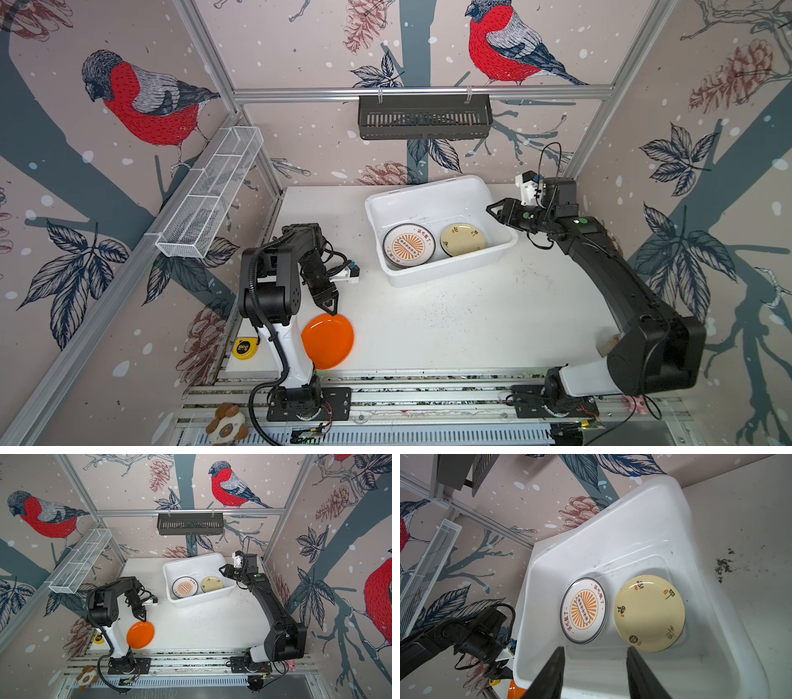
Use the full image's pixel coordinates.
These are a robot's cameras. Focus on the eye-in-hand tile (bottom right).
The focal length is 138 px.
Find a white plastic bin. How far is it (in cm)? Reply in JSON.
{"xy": [612, 538], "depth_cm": 34.8}
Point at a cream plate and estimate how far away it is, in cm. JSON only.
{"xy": [649, 612], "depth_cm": 30.6}
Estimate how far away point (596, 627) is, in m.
0.367
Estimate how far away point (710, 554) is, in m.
0.284
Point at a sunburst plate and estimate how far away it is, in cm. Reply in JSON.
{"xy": [583, 610], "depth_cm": 41.6}
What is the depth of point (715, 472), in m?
0.328
